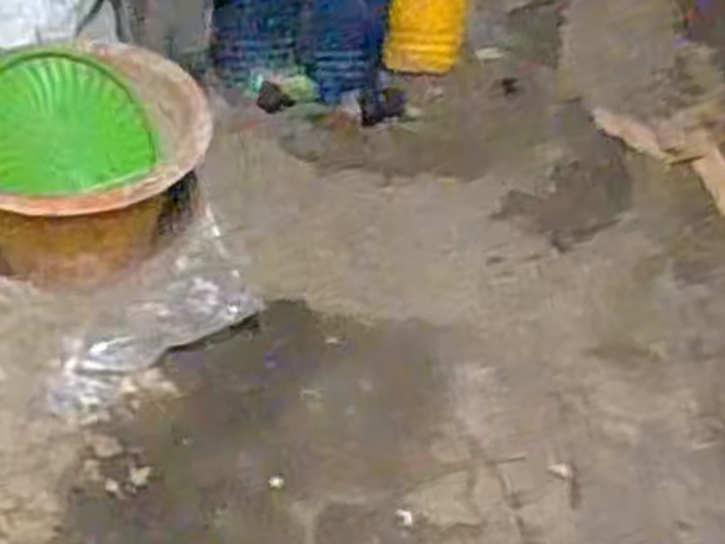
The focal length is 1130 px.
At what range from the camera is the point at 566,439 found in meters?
1.057

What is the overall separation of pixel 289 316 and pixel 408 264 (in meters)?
0.172

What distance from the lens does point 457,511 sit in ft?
3.200

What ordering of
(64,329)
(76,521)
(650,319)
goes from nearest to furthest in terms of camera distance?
(76,521) → (64,329) → (650,319)

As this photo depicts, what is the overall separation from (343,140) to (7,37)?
400 millimetres

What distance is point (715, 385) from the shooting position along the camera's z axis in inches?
43.95

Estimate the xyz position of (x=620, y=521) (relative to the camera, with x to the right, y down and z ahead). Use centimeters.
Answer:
(21.8, 21.5, 100.9)

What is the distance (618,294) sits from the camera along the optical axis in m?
1.194

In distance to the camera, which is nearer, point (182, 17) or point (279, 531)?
point (279, 531)

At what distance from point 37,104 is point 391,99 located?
0.482m

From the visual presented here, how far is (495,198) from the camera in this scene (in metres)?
1.268

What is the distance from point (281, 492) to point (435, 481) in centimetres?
13.4

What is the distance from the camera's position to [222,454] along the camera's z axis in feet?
3.197

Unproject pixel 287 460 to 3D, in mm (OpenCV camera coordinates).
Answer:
(-66, 165, 981)

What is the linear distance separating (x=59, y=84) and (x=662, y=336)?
635mm

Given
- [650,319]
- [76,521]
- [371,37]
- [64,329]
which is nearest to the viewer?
[76,521]

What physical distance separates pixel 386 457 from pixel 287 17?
558 mm

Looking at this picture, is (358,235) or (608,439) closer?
(608,439)

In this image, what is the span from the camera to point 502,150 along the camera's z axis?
1.327 meters

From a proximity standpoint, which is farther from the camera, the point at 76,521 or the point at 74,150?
the point at 74,150

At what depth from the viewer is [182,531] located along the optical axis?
3.042ft

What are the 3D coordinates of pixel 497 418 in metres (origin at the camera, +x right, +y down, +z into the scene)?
(0.121, 0.134, 1.055)

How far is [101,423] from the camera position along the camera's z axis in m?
0.969
